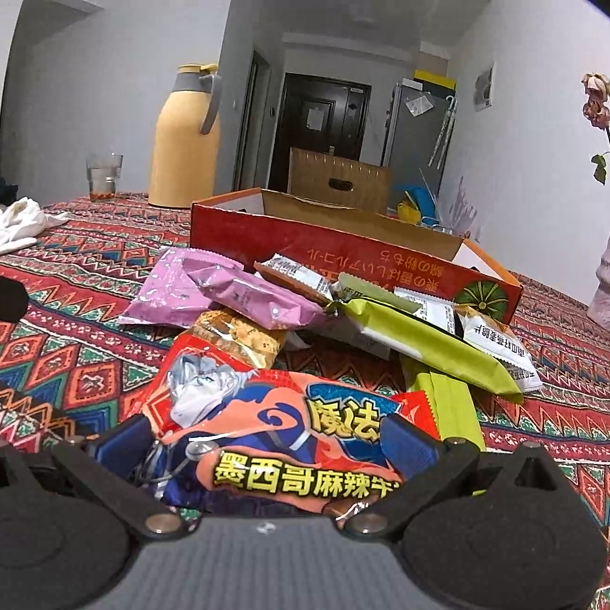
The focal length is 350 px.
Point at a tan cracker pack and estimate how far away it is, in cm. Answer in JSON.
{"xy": [239, 336], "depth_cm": 19.6}
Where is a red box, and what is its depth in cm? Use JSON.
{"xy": [337, 249], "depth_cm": 29.3}
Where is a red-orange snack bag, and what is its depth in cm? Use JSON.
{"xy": [267, 423], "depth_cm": 12.4}
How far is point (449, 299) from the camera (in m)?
0.284
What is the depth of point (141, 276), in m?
0.318
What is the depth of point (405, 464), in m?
0.106
